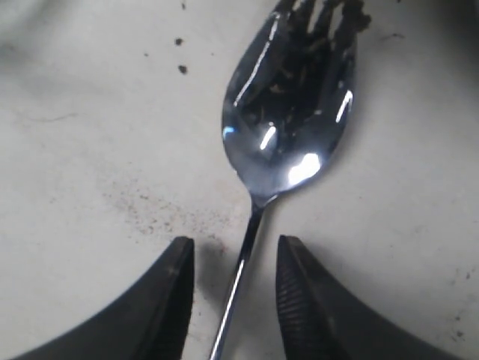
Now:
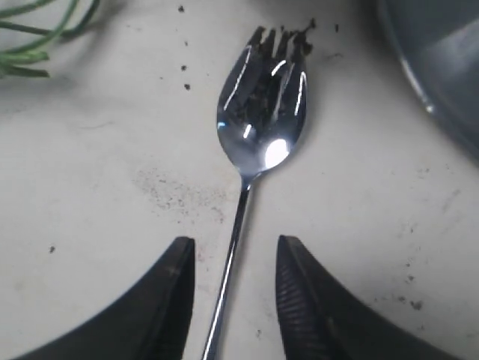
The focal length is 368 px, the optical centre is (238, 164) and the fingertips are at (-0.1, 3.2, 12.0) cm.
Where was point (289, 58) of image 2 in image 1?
[333, 34]
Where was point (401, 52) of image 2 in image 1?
out of view
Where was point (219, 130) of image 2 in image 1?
[225, 137]
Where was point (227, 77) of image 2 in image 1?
[241, 59]
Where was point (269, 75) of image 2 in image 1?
[300, 58]
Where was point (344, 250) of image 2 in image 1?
[380, 297]
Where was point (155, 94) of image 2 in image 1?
[137, 77]
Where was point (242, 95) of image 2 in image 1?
[261, 86]
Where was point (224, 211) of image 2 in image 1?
[225, 240]
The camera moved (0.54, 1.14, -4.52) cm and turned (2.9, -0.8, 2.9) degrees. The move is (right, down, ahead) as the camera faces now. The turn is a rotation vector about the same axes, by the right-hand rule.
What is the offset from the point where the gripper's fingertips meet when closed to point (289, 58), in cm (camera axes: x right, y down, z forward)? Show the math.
Match in image 1: (333, 34)
Lens distortion: small
Corrected for the turn = (333, 34) rotated by (-2.9, 0.8, -2.9) degrees = (331, 50)
Shift in x = 331 - 289 = 42 px
Pixels from centre = 331 - 238 = 93 px
Depth = (focal length * move right - pixels from centre * move ahead) / shift = (368 * 0.54 - 93 * (-4.52)) / 42 = (198.72 - (-420.36)) / 42 = 619.08 / 42 = 14.7 cm
Right of the camera = (x - centre x) * depth / focal length = (289 - 238) * 14.7 / 368 = 2.0 cm
Down from the camera = (y - centre y) * depth / focal length = (58 - 164) * 14.7 / 368 = -4.2 cm
From the fingertips = (right, down, depth) - fingertips = (2.0, -4.2, 14.7) - (-0.1, 3.2, 12.0) = (2.1, -7.4, 2.7) cm
Would the fingertips close on that exact spot? no
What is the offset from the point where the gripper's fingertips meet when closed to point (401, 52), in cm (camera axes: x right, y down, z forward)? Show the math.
Match in image 1: out of view, so can't triangulate
Depth ~ 15.5 cm
Right of the camera = (x - centre x) * depth / focal length = (401 - 238) * 15.5 / 368 = 6.9 cm
Down from the camera = (y - centre y) * depth / focal length = (52 - 164) * 15.5 / 368 = -4.7 cm
From the fingertips = (right, down, depth) - fingertips = (6.9, -4.7, 15.5) - (-0.1, 3.2, 12.0) = (7.0, -7.9, 3.5) cm
Would the fingertips close on that exact spot? no
